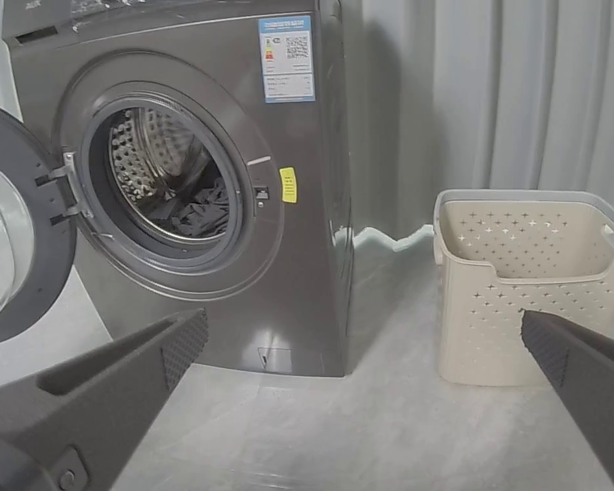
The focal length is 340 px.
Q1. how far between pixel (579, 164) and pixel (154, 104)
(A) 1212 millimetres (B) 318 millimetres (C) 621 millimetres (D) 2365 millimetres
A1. A

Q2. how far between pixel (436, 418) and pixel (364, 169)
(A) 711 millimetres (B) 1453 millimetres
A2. A

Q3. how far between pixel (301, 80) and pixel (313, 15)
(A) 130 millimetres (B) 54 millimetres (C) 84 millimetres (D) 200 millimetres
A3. C

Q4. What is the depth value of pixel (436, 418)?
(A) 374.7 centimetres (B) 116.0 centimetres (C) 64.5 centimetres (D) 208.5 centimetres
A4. C

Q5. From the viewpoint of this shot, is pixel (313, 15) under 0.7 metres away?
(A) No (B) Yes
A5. B

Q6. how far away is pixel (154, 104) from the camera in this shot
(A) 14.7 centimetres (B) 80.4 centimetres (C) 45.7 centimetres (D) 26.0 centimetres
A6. C

